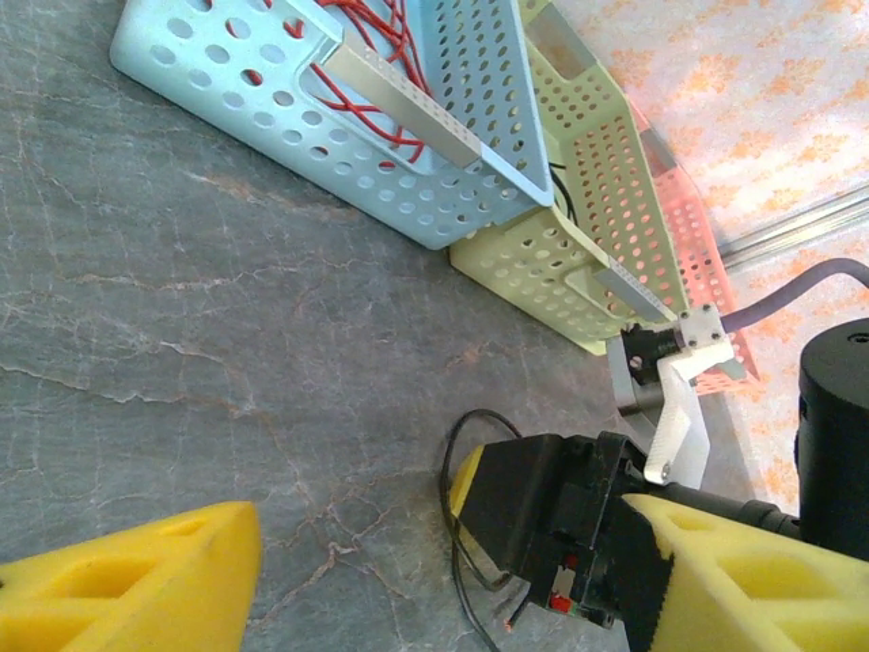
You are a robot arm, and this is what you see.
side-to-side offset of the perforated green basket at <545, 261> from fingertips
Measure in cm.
Right by 6.8 cm.
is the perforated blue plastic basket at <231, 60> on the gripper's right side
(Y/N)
N.
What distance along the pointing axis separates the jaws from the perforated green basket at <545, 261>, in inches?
9.7 in.
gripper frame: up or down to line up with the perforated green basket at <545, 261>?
Down.
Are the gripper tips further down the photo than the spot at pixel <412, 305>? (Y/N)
Y.
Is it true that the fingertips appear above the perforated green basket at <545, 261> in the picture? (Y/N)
N.
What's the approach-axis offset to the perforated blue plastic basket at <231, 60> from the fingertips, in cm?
16.0 cm.
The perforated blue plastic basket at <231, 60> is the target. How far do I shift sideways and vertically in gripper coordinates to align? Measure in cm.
Left by 8.0 cm, up by 7.6 cm.
